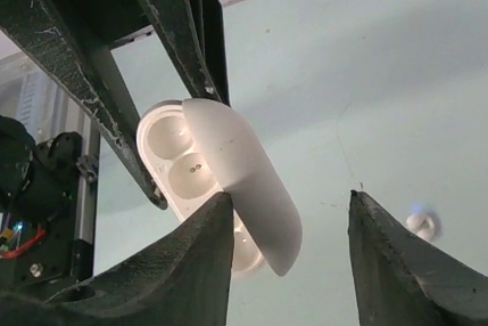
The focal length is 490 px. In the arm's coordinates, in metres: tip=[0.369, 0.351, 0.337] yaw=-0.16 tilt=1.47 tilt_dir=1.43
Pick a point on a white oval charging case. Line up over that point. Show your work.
White oval charging case: pixel (199, 147)
Where the gripper would land: (294, 206)
Error right in the image ≈ -0.025 m
Error up in the image ≈ 0.013 m
Image right, in the arm's axes = (cos(yaw), sin(yaw)) = (cos(-0.16), sin(-0.16)) = (0.987, -0.159)
Image up, in the arm's axes = (-sin(yaw), cos(yaw)) = (0.159, 0.987)
Move = error right · image right + error up · image up = -0.025 · (0.987, -0.159) + 0.013 · (0.159, 0.987) = (-0.023, 0.017) m
New position = tip + move = (0.369, 0.351) + (-0.023, 0.017) = (0.346, 0.368) m
Distance to move = √((-0.023)² + 0.017²) = 0.029 m
Lined up before moving (within 0.02 m)? 0.029 ≥ 0.02, so no
